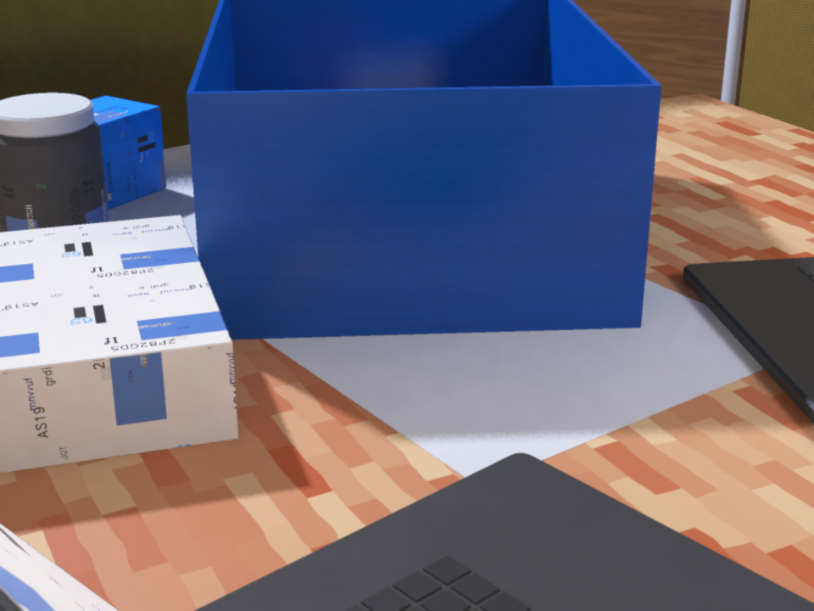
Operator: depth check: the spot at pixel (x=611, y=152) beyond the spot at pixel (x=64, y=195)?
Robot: nope
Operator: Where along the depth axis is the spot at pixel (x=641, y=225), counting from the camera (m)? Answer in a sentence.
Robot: The camera sees the spot at pixel (x=641, y=225) at a depth of 0.837 metres.
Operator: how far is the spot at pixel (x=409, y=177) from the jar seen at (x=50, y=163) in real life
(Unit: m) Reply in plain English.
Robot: Straight-line distance, the jar seen at (x=50, y=163) to the spot at pixel (x=409, y=177): 0.293 metres.
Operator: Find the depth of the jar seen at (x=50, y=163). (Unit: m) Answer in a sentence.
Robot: From the viewpoint of this photo, the jar seen at (x=50, y=163) is 0.931 metres away.
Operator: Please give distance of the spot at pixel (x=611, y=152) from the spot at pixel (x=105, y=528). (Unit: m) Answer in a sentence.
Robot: The distance from the spot at pixel (x=611, y=152) to the spot at pixel (x=105, y=528) is 0.397 metres.
